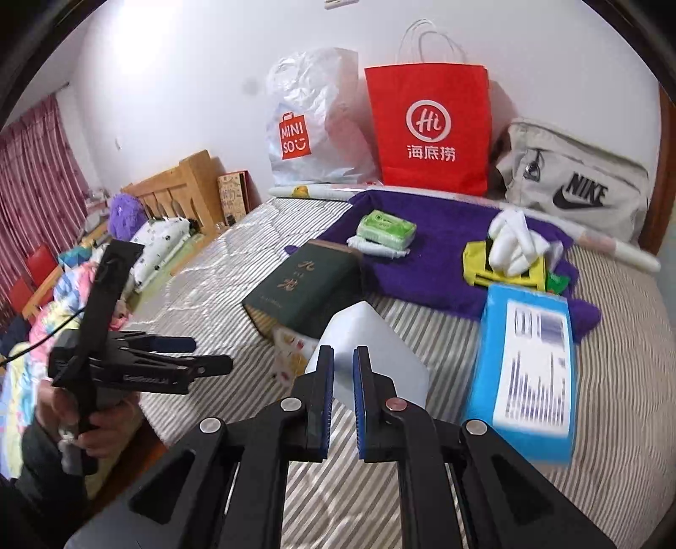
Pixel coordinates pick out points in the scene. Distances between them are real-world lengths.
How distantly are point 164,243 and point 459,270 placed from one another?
1.249 meters

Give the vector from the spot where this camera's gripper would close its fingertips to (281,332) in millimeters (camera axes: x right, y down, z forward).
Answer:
(-58, 5, 100)

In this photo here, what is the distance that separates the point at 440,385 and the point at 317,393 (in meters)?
0.172

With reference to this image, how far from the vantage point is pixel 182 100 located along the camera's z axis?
71.1 cm

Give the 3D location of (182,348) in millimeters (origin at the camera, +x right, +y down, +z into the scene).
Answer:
(-185, 70, 253)

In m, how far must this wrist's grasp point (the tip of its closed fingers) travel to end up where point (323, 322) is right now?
0.124

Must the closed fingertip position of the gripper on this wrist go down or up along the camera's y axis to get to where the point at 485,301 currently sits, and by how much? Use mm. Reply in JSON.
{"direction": "up", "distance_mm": 22}

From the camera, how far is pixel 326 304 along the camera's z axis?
249mm

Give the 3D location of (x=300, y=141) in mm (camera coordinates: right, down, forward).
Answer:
(-89, -304, 476)

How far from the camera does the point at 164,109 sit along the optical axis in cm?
77.8

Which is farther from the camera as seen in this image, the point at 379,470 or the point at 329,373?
the point at 379,470

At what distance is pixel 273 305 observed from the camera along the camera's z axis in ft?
0.776

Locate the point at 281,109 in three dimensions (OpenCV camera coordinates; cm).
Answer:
(-13.5, -38.6, 45.6)

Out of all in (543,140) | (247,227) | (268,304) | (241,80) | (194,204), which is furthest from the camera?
(194,204)

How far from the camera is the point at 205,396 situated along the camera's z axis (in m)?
0.242

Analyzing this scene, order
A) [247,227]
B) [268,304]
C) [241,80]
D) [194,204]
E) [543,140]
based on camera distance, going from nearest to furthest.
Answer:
[268,304] → [543,140] → [247,227] → [241,80] → [194,204]

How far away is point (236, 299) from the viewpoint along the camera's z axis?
1.166ft

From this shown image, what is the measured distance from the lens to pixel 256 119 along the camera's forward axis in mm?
669

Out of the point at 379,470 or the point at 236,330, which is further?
the point at 236,330

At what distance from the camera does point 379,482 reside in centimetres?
16.2

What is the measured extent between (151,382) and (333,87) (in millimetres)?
542

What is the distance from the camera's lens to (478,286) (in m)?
0.270

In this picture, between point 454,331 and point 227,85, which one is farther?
point 227,85

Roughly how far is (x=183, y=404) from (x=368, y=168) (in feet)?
1.775

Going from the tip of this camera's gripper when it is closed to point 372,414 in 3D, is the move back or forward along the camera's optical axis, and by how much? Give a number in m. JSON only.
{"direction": "back", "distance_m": 0.053}

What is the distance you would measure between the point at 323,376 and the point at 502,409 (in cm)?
12.7
